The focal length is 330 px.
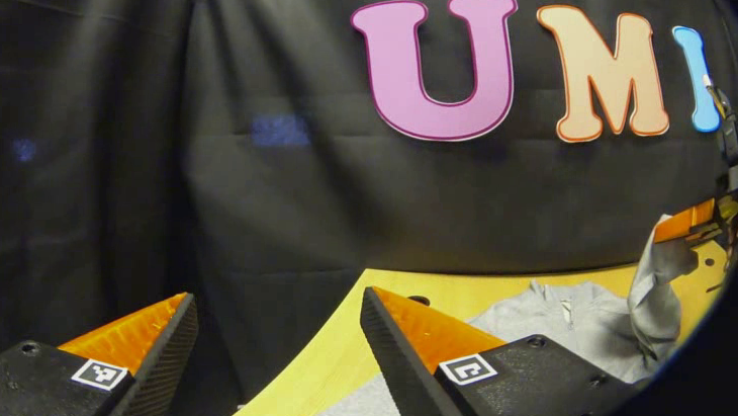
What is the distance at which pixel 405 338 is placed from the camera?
0.113 metres

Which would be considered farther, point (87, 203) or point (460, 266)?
point (460, 266)

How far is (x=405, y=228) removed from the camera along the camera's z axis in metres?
0.691

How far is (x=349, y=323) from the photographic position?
1.778 ft

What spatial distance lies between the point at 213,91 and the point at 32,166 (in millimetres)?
475

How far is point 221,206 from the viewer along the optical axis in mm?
705

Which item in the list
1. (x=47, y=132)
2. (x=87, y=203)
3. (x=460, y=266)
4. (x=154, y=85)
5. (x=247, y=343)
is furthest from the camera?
(x=247, y=343)

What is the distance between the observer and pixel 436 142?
0.625 metres

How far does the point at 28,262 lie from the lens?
0.248m

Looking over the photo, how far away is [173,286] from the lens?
0.631m

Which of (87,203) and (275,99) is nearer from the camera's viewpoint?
(87,203)

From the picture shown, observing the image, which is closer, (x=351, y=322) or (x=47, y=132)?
(x=47, y=132)

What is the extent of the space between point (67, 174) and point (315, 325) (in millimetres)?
684

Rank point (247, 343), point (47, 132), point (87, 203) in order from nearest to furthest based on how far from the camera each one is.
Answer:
point (47, 132) < point (87, 203) < point (247, 343)

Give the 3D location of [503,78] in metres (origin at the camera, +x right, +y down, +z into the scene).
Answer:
(0.271, -0.252, 0.531)

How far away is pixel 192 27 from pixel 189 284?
2.461 ft

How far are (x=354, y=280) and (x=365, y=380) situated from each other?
350mm

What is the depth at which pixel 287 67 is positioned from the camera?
0.618 metres

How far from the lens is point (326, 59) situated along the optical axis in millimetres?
604

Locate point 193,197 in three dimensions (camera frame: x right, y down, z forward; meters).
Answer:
(-0.417, -0.017, 0.696)

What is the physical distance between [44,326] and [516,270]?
0.876 meters

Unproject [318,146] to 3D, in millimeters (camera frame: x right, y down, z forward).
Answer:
(-103, -146, 660)

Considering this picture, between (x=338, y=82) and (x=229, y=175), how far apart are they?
1.119ft
